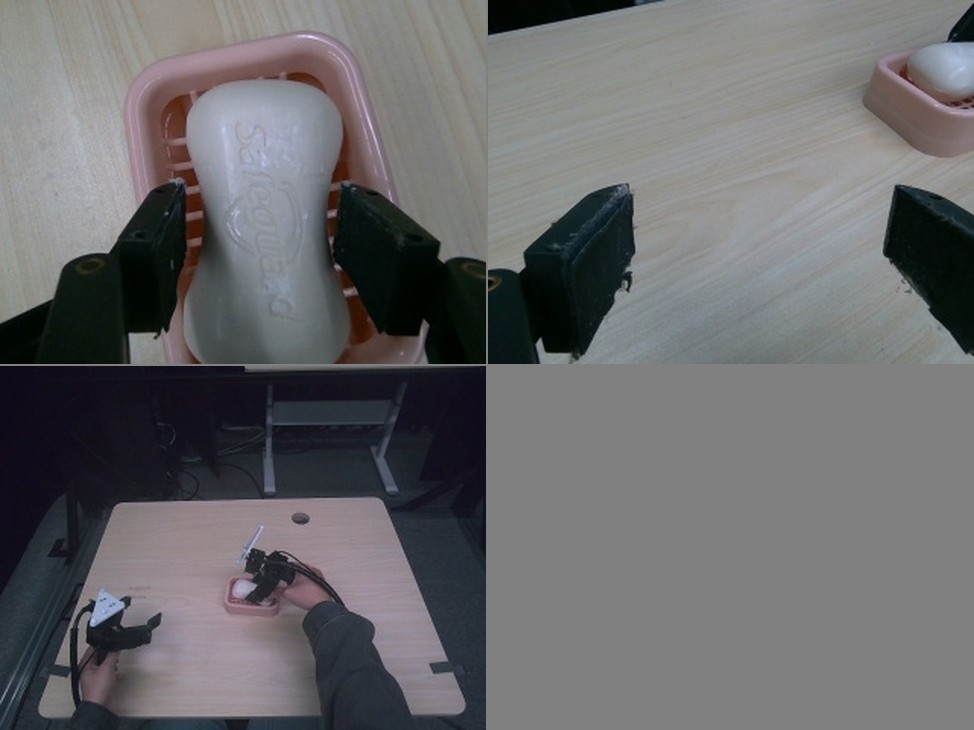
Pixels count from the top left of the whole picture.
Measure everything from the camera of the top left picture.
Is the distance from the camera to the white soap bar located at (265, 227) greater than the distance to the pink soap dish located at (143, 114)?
No

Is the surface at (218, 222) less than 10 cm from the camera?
Yes

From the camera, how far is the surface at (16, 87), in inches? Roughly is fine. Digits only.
6

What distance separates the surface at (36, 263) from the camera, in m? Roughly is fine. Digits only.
0.14

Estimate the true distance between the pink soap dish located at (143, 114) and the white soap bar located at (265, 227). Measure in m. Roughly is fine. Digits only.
0.06

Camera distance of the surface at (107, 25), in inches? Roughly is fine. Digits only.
6

